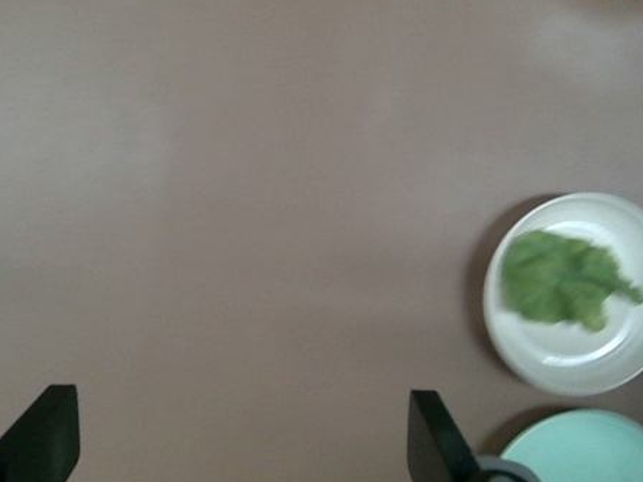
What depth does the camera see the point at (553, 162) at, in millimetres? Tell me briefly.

The range from the camera to the point at (553, 162) is 583 millimetres.

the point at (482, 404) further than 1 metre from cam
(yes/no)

no

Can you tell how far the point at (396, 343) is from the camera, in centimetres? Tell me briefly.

The estimated depth of the point at (396, 343) from the camera is 57.6 centimetres.

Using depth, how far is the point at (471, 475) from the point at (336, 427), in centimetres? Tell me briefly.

The Euclidean distance from the point at (471, 475) to the point at (336, 427) measures 47.5 centimetres.

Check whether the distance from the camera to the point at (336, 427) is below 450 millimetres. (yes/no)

no

